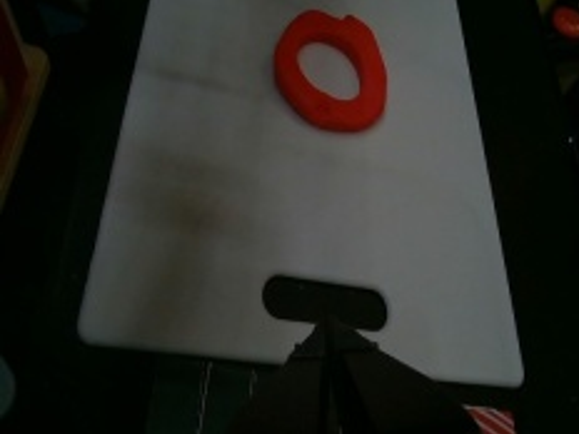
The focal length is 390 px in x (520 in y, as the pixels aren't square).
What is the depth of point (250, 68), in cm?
29.3
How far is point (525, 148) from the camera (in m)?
0.339
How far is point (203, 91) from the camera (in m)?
0.276
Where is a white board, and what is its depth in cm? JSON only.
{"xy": [225, 205], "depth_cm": 25.3}
